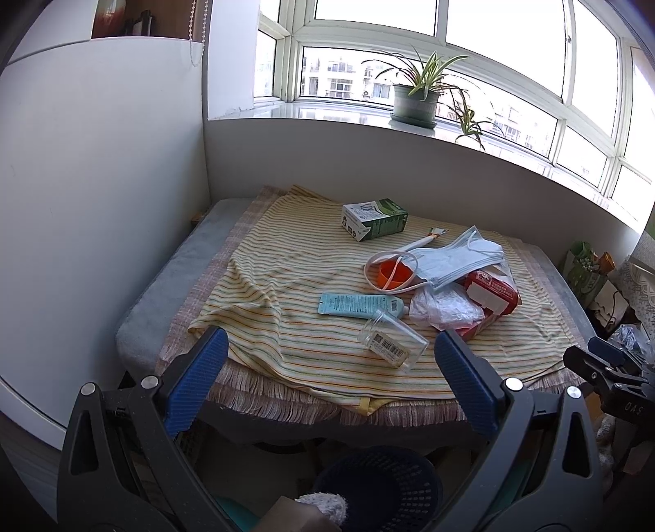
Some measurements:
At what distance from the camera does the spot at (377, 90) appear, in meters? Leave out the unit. 1.034
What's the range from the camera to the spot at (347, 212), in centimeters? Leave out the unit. 42.6
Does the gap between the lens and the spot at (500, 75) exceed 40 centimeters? Yes.
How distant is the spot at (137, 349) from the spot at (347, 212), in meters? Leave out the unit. 0.379
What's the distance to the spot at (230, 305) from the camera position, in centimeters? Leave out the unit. 26.8
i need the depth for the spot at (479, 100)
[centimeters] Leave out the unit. 97.2
